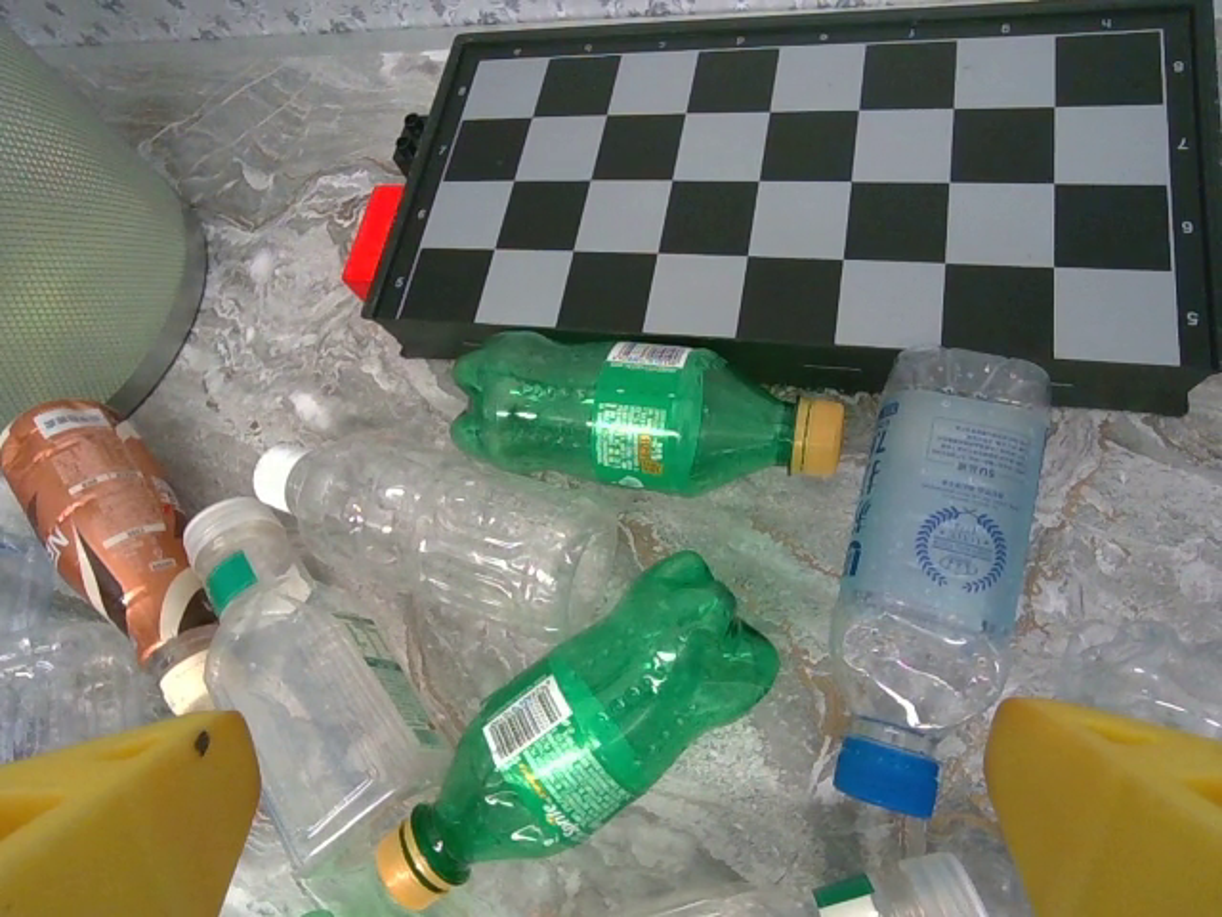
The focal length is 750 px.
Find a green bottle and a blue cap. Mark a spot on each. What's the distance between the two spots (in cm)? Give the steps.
Green bottle: at (634, 415), depth ≈ 28.5 cm
Blue cap: at (892, 778), depth ≈ 23.9 cm
Difference in the image plane ≈ 14.5 cm
Depth difference = 28.5 − 23.9 = 4.6 cm
Distance = √(difference in the image plane² + depth difference²) = √(14.5² + 4.6²) = 15.2 cm
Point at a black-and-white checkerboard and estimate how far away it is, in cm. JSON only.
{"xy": [978, 182], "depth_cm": 30.8}
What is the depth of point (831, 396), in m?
0.33
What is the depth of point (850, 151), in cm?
32.7
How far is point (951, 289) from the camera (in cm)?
29.4
